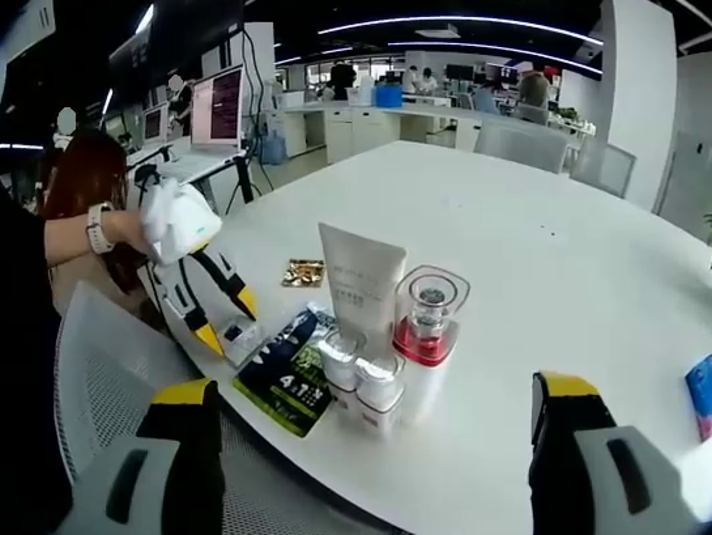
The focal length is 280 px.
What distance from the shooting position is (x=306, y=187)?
2.418 feet

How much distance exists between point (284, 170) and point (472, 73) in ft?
13.234

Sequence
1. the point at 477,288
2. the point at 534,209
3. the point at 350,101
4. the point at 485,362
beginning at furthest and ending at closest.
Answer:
the point at 350,101
the point at 534,209
the point at 477,288
the point at 485,362

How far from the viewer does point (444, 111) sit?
240.6 centimetres

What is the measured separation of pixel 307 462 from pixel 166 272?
9.34 inches

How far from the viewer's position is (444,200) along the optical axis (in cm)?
62.5

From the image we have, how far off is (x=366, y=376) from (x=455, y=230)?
41.8 centimetres

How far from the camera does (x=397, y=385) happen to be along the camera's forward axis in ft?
0.563

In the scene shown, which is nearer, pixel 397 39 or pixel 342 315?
pixel 342 315

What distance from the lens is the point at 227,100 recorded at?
57.2 cm

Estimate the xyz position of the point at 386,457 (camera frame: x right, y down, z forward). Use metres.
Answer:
(0.024, 0.175, 0.209)

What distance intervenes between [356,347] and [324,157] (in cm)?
376.9

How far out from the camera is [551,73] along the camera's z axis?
3.271 metres

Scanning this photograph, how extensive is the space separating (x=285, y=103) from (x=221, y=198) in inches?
78.26

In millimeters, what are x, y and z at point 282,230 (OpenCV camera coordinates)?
(-151, -74, 548)

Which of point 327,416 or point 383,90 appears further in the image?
point 383,90

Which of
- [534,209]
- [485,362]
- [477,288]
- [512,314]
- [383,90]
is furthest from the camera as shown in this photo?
[383,90]

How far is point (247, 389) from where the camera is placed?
0.271m

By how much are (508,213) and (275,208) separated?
0.560 meters

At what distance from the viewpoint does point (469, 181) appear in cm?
73.7

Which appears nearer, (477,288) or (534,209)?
(477,288)

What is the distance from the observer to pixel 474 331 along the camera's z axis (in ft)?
1.042

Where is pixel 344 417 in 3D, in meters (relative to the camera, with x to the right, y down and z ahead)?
(-0.014, 0.150, 0.246)
